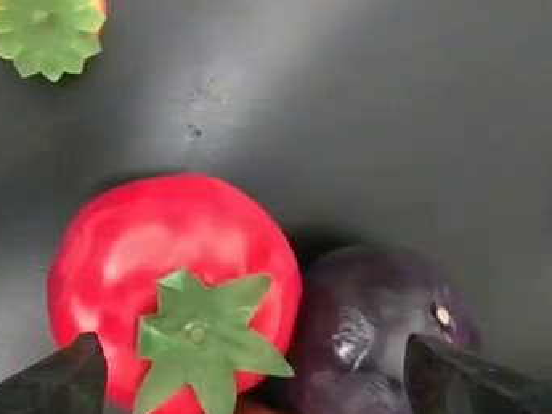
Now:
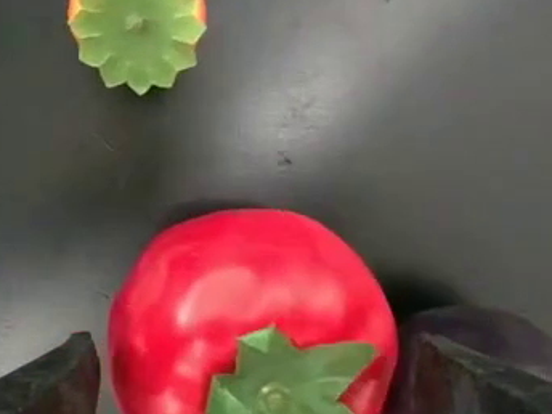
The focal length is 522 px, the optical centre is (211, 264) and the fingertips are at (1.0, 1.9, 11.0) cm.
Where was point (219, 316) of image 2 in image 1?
[140, 267]
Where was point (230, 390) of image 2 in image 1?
[155, 327]
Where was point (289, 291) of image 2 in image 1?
[199, 240]
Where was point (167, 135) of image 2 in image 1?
[84, 117]
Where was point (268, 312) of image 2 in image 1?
[182, 259]
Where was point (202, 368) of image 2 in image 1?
[130, 311]
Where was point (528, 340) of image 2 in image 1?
[411, 267]
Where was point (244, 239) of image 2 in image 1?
[157, 201]
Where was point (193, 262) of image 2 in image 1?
[114, 224]
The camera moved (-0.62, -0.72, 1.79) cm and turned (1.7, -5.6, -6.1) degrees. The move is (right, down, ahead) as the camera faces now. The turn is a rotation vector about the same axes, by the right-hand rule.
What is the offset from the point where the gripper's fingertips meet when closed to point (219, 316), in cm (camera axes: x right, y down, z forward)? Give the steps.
Same point in image 1: (140, 267)
Lens distortion: small
Without the rotation = (140, 267) rotated by (-1.7, 5.6, 6.1) degrees = (191, 278)
Shift in y = 278 - 316 = -38 px
Pixels from centre = 278 - 264 = 14 px
Depth = (focal length * move down - pixels from centre * move ahead) / shift = (522 * (-0.72) - 14 * 1.79) / (-38) = (-375.84 - 25.06) / (-38) = -400.9 / (-38) = 10.5 cm
Right of the camera = (x - centre x) * depth / focal length = (219 - 211) * 10.5 / 522 = 0.2 cm
Down from the camera = (y - centre y) * depth / focal length = (316 - 264) * 10.5 / 522 = 1.0 cm
Offset = (right, down, depth) - fingertips = (0.2, 1.0, 10.5) - (1.0, 1.9, 11.0) = (-0.8, -0.9, -0.5) cm
Between the fingers? yes
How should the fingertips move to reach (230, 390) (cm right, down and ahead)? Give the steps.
Same point in image 1: (155, 327)
Lens distortion: small
Without the rotation = (155, 327) rotated by (-1.7, 5.6, 6.1) degrees = (199, 339)
Shift in y = 339 - 390 = -51 px
Pixels from centre = 339 - 264 = 75 px
Depth = (focal length * move down - pixels from centre * move ahead) / shift = (522 * (-0.72) - 75 * 1.79) / (-51) = (-375.84 - 134.25) / (-51) = -510.09 / (-51) = 10.0 cm
Right of the camera = (x - centre x) * depth / focal length = (230 - 211) * 10.0 / 522 = 0.4 cm
Down from the camera = (y - centre y) * depth / focal length = (390 - 264) * 10.0 / 522 = 2.4 cm
Offset = (right, down, depth) - fingertips = (0.4, 2.4, 10.0) - (1.0, 1.9, 11.0) = (-0.6, 0.5, -1.0) cm
Between the fingers? yes
